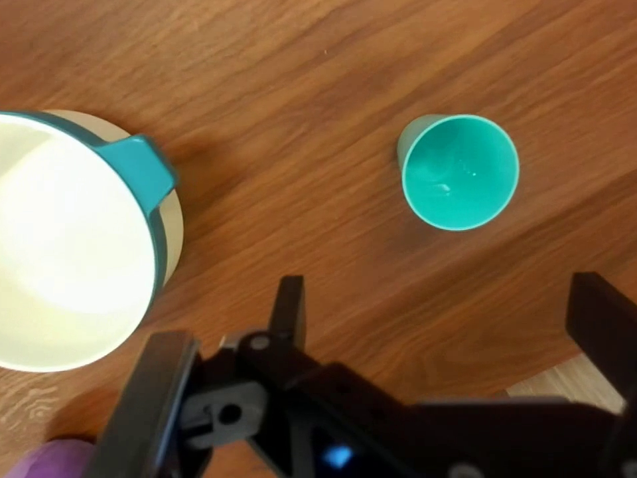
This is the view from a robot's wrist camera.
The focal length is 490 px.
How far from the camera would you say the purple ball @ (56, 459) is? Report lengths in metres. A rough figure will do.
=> 0.31 metres
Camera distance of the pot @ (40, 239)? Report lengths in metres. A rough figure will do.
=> 0.30 metres
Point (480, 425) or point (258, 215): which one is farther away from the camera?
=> Point (258, 215)
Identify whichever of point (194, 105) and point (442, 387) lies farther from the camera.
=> Point (442, 387)
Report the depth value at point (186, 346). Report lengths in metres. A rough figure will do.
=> 0.11 metres
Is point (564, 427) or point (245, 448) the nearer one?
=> Point (564, 427)
